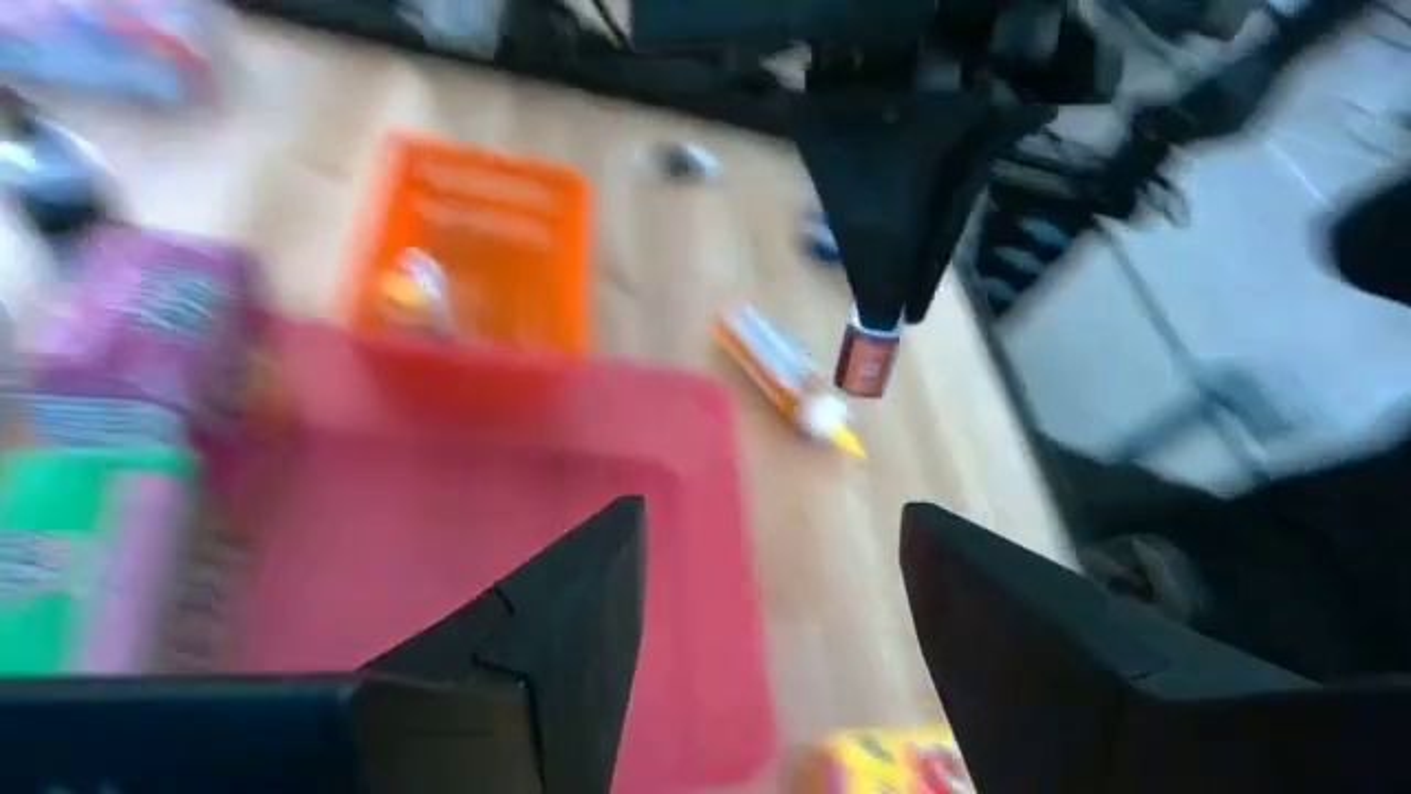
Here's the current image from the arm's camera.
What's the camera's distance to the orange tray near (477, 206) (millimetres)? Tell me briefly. Looking through the camera, the orange tray near (477, 206) is about 433 mm away.
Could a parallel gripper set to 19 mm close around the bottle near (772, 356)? no
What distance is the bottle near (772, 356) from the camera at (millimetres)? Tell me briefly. From the lens, the bottle near (772, 356) is about 429 mm away.
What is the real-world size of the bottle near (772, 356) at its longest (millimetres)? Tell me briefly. The longest measurement of the bottle near (772, 356) is around 118 mm.
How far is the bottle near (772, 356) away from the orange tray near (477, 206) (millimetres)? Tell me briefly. Going straight from the bottle near (772, 356) to the orange tray near (477, 206) covers 201 mm.
